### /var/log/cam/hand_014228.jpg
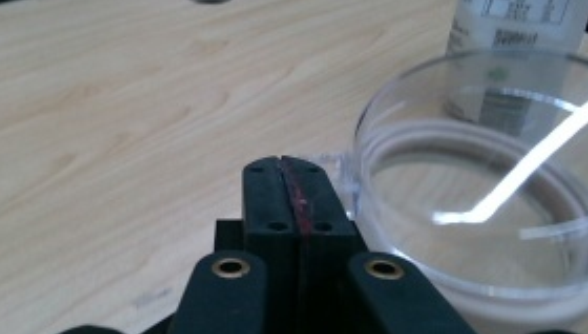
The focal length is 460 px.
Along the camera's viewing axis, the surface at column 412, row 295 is 7.1 centimeters out.
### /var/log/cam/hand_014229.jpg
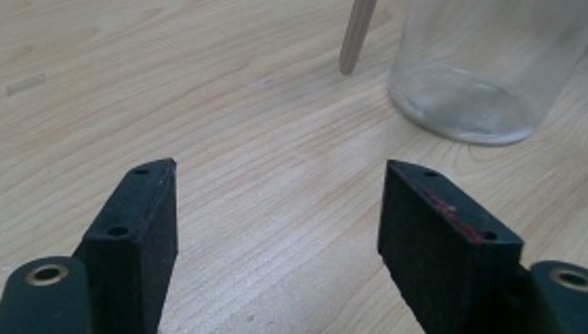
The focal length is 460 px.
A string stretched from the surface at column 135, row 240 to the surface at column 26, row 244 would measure 15.8 centimeters.
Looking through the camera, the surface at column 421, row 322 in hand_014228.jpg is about 6.4 centimeters away.
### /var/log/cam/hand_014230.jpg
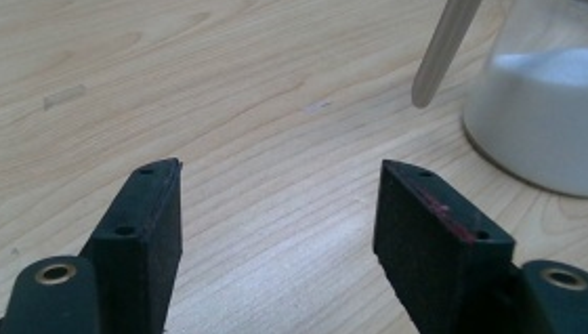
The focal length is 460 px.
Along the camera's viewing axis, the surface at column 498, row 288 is 7.8 centimeters out.
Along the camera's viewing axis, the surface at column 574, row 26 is 25.2 centimeters out.
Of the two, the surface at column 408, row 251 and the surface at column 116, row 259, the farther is the surface at column 408, row 251.
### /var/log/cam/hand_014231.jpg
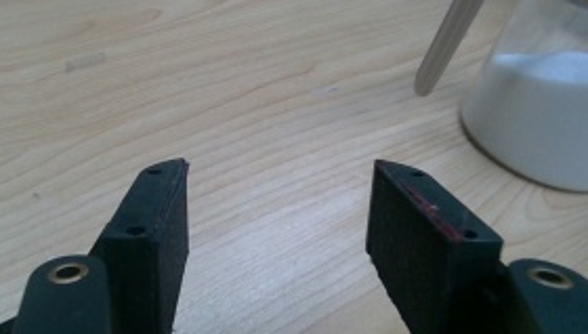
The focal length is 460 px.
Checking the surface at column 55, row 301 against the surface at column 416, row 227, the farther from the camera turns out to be the surface at column 416, row 227.
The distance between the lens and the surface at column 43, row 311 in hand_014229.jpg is 5.8 centimeters.
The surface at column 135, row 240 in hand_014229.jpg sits 7.2 centimeters from the camera.
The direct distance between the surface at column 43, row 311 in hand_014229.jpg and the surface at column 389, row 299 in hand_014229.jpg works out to 18.8 centimeters.
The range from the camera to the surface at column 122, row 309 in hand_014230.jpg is 7.2 centimeters.
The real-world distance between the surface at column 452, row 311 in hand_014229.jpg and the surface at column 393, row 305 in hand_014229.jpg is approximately 14.8 centimeters.
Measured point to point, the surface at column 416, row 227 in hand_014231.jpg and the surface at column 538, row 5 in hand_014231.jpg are 23.3 centimeters apart.
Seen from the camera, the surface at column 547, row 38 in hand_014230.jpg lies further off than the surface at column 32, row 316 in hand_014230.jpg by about 20.8 centimeters.
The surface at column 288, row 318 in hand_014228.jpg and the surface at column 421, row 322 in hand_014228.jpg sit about 2.9 centimeters from each other.
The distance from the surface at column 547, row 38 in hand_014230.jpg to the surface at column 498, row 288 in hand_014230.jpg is 22.9 centimeters.
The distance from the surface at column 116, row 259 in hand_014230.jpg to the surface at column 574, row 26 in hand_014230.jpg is 26.4 centimeters.
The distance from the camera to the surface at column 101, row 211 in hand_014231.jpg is 22.4 centimeters.
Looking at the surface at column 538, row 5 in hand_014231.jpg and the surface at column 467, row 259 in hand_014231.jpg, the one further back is the surface at column 538, row 5 in hand_014231.jpg.
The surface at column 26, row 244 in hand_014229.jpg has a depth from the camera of 19.5 centimeters.
